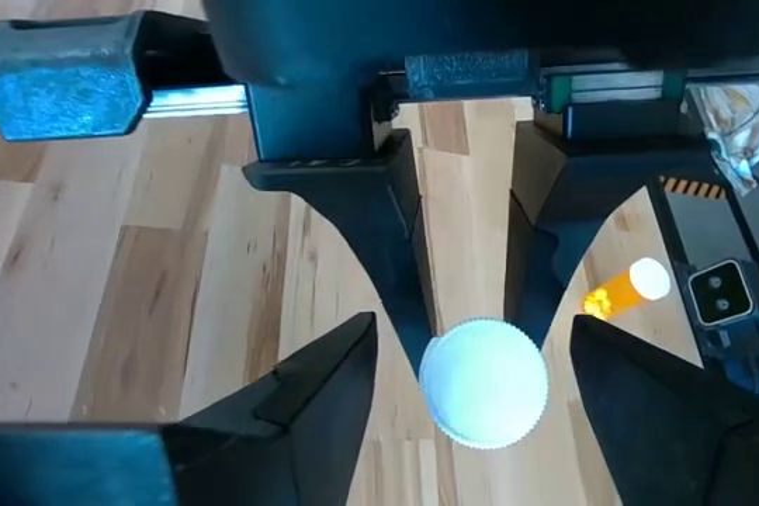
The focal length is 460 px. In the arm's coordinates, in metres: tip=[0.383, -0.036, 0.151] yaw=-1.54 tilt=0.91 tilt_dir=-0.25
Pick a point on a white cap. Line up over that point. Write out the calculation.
White cap: at (482, 380)
Where the gripper would land: (355, 436)
Gap right in the image ≈ -0.004 m
Gap up in the image ≈ -0.013 m (measured in the arm's xy plane; from this camera angle, the point appears above the landing spot)
Image right, in the arm's axes = (cos(yaw), sin(yaw)) = (cos(-1.54), sin(-1.54)) = (0.031, -1.000)
Image up, in the arm's axes = (-sin(yaw), cos(yaw)) = (1.000, 0.031)
Move = gap right · image right + gap up · image up = -0.004 · (0.031, -1.000) + (-0.013) · (1.000, 0.031) = (-0.013, 0.004) m
Target = tip + move = (0.383, -0.036) + (-0.013, 0.004) = (0.370, -0.032) m
Distance to move = √((-0.013)² + 0.004²) = 0.014 m
Lined up already (within 0.02 m)? 0.014 < 0.02, so yes
